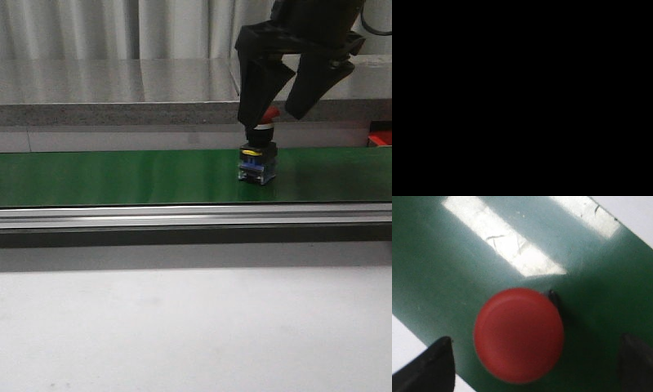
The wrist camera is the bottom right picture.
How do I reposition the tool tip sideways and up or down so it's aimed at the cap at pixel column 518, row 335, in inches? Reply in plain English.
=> 0.4in to the left and 0.5in up to line up with the cap at pixel column 518, row 335.
